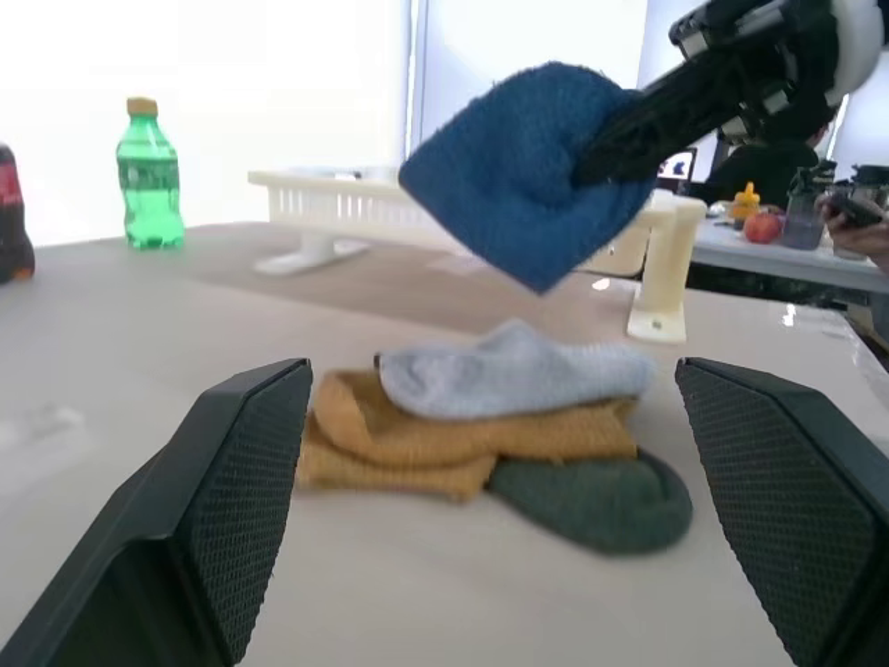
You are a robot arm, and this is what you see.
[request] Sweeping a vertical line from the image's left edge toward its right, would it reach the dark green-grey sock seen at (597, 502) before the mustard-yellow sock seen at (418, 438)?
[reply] No
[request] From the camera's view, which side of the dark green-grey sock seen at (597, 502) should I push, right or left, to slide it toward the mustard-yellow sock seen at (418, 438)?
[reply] Right
